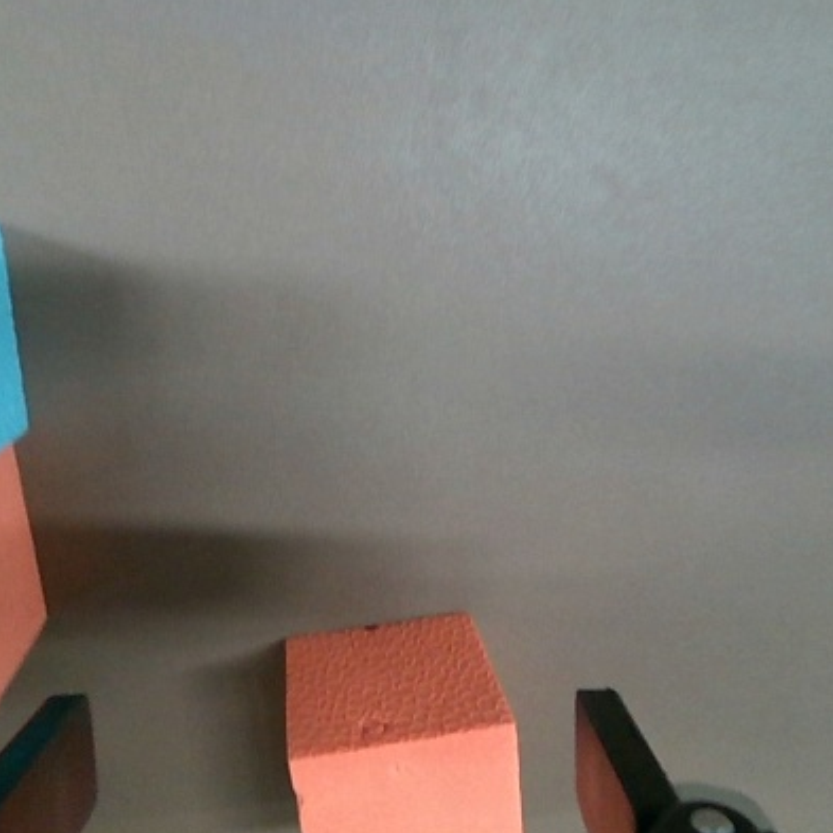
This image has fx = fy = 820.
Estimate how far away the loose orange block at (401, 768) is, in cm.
21.0
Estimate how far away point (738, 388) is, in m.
0.257
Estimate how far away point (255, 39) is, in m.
0.218
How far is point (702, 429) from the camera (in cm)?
25.9
